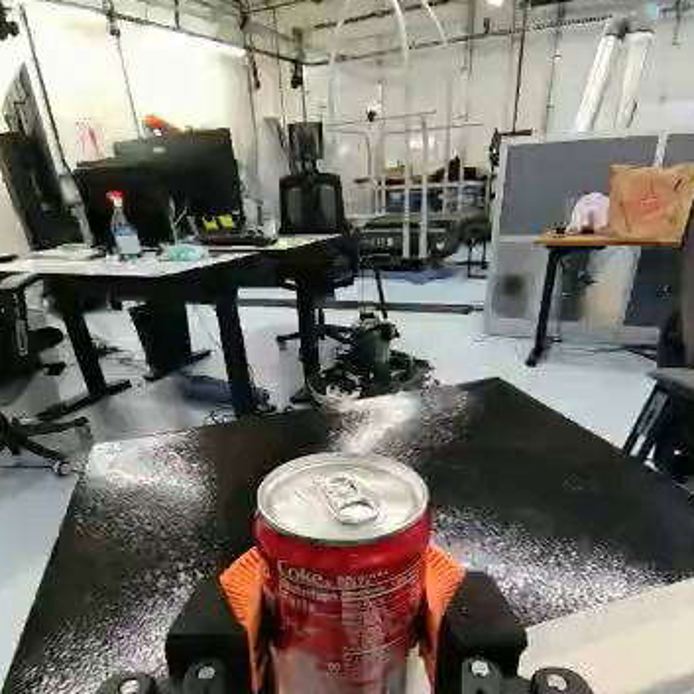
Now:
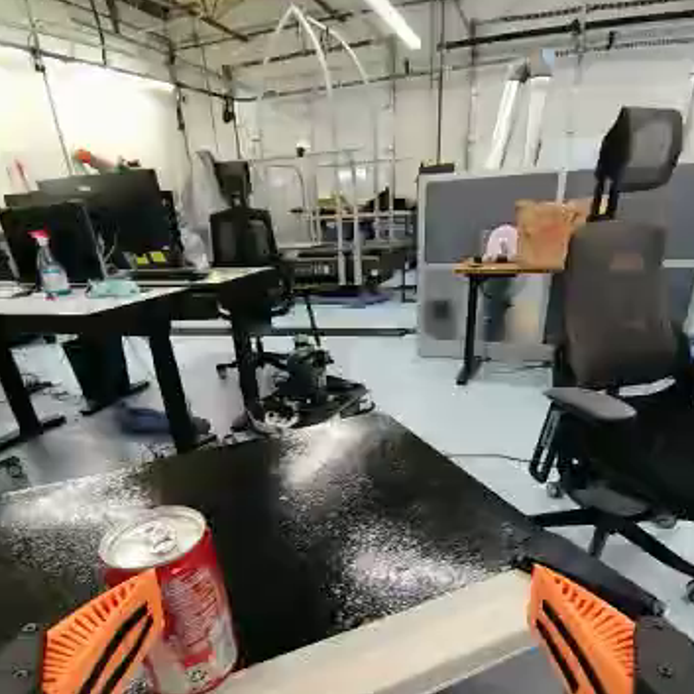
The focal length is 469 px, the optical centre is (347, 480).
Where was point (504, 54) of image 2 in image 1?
[594, 11]
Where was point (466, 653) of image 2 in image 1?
[685, 673]
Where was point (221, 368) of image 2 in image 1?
[280, 340]
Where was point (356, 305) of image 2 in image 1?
[418, 280]
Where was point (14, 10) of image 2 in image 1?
out of view
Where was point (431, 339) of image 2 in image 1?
[500, 316]
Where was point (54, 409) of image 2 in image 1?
[120, 374]
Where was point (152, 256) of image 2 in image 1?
[221, 221]
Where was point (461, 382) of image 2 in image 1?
[530, 363]
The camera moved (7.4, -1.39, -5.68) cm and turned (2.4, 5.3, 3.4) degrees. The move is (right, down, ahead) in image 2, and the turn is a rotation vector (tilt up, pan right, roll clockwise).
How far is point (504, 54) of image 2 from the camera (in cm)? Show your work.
Match in image 1: (594, 11)
Lens distortion: too large to triangulate
Depth by eye ≈ 597.7 cm
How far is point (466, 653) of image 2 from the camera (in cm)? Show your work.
Match in image 1: (685, 673)
Lens distortion: small
Without the rotation = (685, 673) rotated by (-2.4, -5.3, -3.4) degrees = (639, 665)
Parallax in x = 639 - 466 = 173 px
Pixels from centre = 639 - 347 = 292 px
Depth = (focal length × move right - pixels from centre × move ahead) / parallax = (469 × 7.4 - 292 × (-5.68)) / 173 = (3470.6 - (-1658.56)) / 173 = 5129.16 / 173 = 29.6 cm
